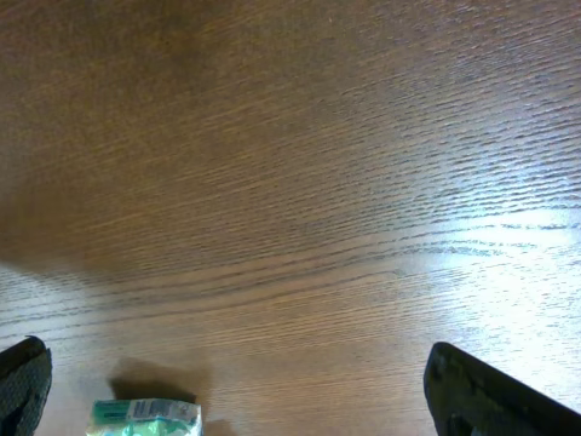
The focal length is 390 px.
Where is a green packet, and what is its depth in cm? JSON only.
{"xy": [155, 417], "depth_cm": 25.1}
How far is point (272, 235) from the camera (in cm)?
19.8
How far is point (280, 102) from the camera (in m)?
0.17
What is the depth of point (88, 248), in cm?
21.8
